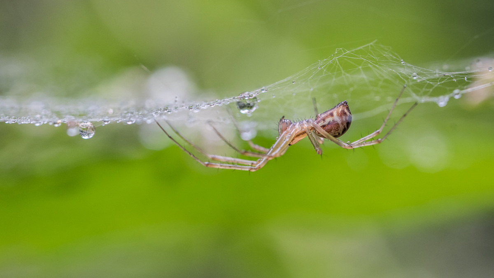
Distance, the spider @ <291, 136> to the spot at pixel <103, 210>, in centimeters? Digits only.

1.4

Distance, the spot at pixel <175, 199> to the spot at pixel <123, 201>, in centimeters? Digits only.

0.4

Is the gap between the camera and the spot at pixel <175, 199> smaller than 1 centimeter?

no

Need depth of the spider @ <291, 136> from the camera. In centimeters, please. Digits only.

2.5

